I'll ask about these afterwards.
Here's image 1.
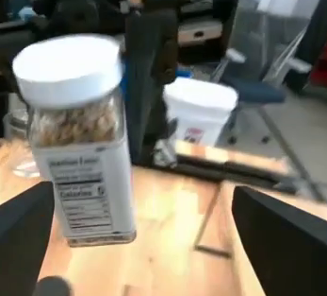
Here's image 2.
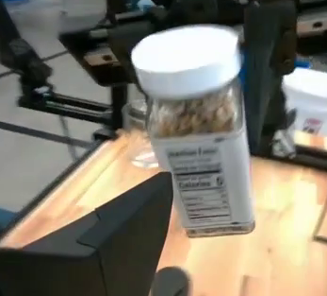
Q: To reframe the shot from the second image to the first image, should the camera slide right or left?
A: right
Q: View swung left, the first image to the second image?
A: yes
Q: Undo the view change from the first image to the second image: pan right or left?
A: right
